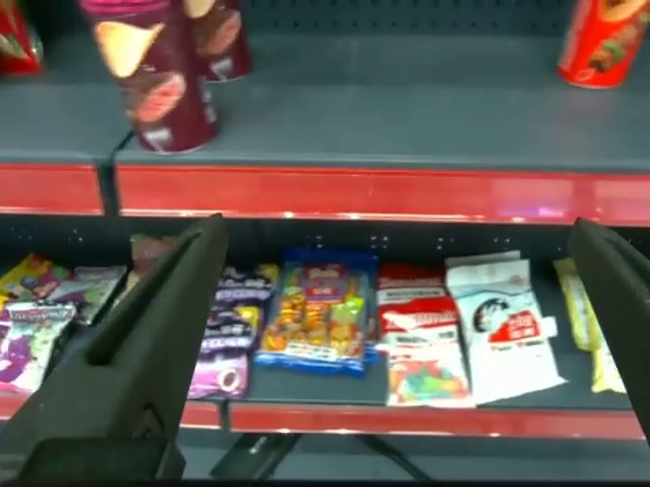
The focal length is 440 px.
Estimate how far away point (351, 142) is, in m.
0.365
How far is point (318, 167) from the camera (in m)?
0.345
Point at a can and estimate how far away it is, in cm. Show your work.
Position in the image: (610, 22)
Endpoints: (569, 29), (637, 48)
Size in pixels = √((637 − 569)² + (48 − 29)²) = 71 px
Real size ≈ 6.6 cm
Depth = focal length × real size / size in pixels = 440 × 6.6 / 71 = 40.9 cm
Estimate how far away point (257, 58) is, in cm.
50.0
